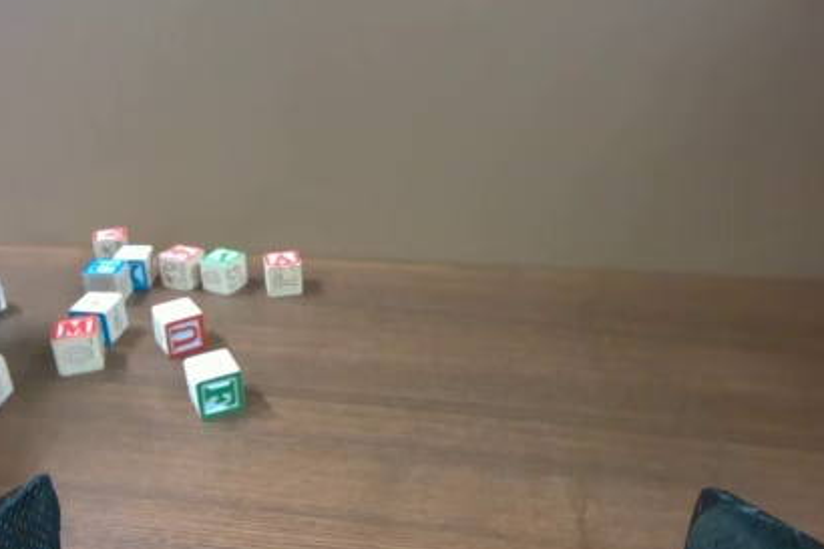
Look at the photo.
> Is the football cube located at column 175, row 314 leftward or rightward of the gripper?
left
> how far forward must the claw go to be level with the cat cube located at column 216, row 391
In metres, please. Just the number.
0.273
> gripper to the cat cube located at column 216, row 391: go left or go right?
left
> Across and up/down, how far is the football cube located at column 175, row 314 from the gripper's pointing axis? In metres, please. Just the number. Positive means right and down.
(-0.148, 0.151)
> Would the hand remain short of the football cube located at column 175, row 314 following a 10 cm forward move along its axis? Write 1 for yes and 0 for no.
1
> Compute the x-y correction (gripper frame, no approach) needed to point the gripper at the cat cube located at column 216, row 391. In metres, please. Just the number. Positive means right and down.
(-0.101, 0.163)
